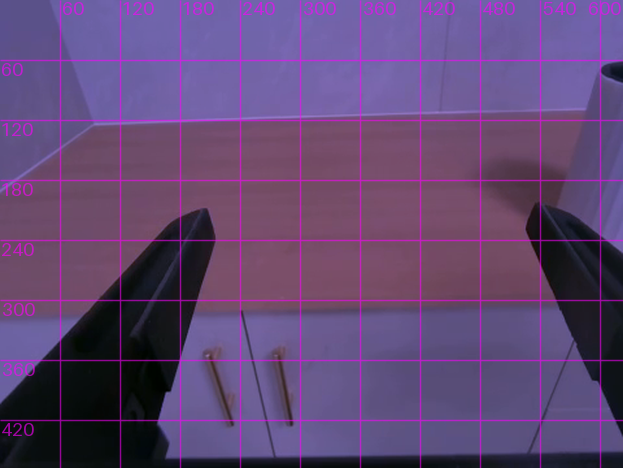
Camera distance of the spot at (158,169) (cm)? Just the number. 75.2
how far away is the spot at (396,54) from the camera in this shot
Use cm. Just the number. 87.5
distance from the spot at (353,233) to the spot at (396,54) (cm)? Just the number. 50.9
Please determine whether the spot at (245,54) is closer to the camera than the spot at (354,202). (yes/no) no
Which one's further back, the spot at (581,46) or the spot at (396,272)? spot at (581,46)
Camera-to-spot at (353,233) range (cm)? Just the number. 55.0
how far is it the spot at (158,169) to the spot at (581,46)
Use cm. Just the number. 89.3
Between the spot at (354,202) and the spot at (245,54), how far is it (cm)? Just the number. 46.0
